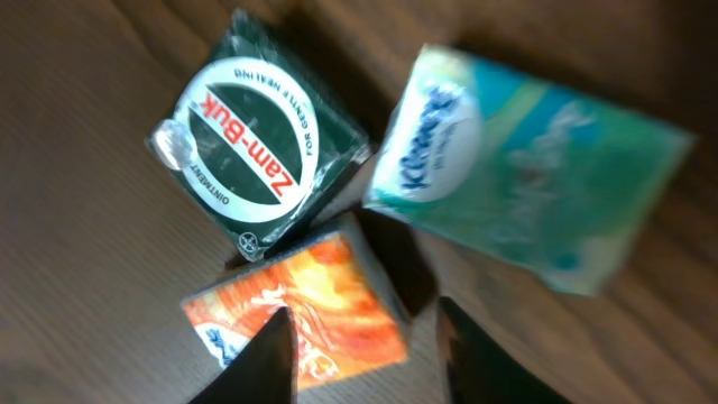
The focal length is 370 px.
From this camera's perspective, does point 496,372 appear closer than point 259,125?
Yes

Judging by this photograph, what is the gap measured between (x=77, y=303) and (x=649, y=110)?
0.872ft

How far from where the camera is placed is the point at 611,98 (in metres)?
0.117

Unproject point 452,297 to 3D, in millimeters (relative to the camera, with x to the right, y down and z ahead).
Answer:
(38, 38, 142)

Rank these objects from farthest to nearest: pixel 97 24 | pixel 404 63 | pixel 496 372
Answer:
pixel 97 24, pixel 404 63, pixel 496 372

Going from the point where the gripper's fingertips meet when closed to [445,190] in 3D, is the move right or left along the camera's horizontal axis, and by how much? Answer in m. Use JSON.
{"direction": "right", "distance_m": 0.026}

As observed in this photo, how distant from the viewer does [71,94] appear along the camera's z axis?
0.168 meters

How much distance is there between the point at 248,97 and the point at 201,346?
4.91 inches

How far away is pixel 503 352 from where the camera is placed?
0.067 m

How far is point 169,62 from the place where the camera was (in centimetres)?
15.2

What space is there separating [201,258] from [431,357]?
0.110 meters

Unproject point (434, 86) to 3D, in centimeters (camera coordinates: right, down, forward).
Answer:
(2.2, -3.2, 10.2)

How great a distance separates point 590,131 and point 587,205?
19 mm

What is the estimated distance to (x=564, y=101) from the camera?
0.312 ft

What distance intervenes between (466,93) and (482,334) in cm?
6.2

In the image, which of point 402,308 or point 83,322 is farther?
point 83,322

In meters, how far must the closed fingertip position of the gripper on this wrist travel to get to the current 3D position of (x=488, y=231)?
0.047

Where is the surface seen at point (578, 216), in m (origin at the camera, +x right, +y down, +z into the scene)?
(0.060, 0.004, 0.097)

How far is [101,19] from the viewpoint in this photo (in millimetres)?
157

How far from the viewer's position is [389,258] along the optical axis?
0.474ft

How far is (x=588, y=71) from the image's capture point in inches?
4.63

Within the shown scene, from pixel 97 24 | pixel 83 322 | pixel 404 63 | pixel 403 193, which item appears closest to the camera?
pixel 403 193

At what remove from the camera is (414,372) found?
151 mm

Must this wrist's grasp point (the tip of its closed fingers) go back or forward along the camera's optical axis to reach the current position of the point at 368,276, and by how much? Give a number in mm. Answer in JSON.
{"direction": "forward", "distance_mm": 26}

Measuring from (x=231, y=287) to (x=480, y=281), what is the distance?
3.61 inches

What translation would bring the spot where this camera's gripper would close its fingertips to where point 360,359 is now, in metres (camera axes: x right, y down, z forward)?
(0.002, 0.020, 0.031)
